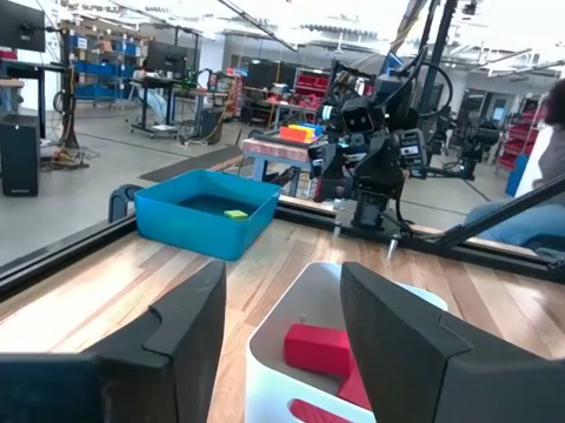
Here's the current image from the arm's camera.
Which is farther from the spot the photo was taken from, the surface at (x=512, y=327) or the surface at (x=125, y=385)?
=> I'd go with the surface at (x=512, y=327).
Say the depth of the surface at (x=429, y=314).
=> 76 mm or so.
What's the depth of the surface at (x=301, y=161) in this frame?
=> Close to 1754 mm.
How far does the surface at (x=37, y=179) lie from the point of view of this shot?
=> Depth: 2884 mm.
